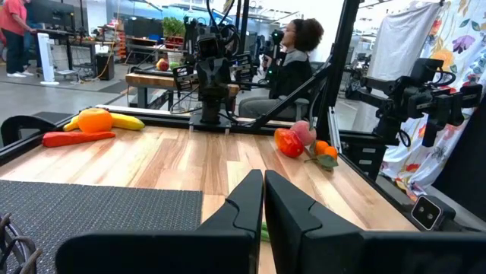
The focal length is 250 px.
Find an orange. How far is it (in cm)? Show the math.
Position in the image: (95, 120)
Endpoints: (95, 108), (95, 132)
Span in the image = 132 - 108 = 24 px
Real span ≈ 6.1 cm
Depth = focal length · real span / span in the image = 250 · 6.1 / 24 = 63.5 cm
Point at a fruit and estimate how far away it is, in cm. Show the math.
Position in the image: (289, 144)
Endpoints: (280, 129), (296, 156)
Span in the image = √((296 - 280)² + (156 - 129)²) = 31 px
Real span ≈ 8.4 cm
Depth = focal length · real span / span in the image = 250 · 8.4 / 31 = 67.7 cm
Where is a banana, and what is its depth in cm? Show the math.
Position in the image: (125, 122)
Endpoints: (113, 119), (144, 125)
Span in the image = √((144 - 113)² + (125 - 119)²) = 32 px
Real span ≈ 8.1 cm
Depth = focal length · real span / span in the image = 250 · 8.1 / 32 = 63.3 cm
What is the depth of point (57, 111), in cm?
299.4
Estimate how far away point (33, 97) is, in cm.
339.0
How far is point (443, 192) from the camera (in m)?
2.07
